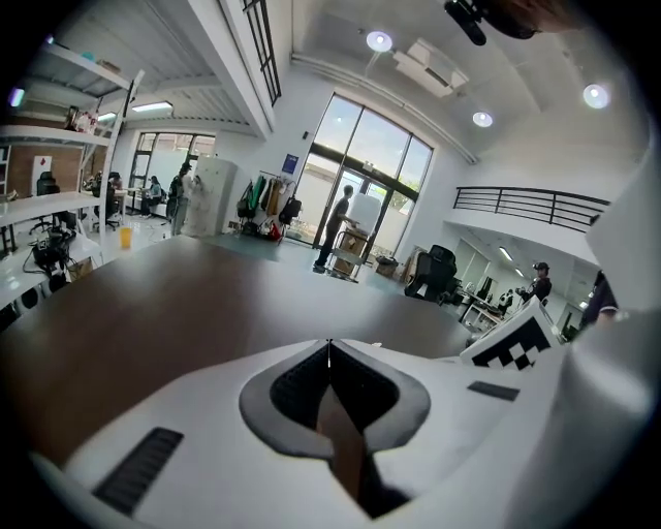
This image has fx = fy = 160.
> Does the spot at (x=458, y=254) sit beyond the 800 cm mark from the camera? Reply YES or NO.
NO.
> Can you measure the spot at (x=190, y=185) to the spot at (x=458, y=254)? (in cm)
834
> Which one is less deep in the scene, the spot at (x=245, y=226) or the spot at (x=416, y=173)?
spot at (x=245, y=226)
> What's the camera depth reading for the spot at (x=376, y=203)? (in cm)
245
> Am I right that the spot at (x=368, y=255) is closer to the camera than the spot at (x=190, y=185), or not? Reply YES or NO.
NO.
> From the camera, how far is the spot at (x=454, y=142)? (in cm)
323
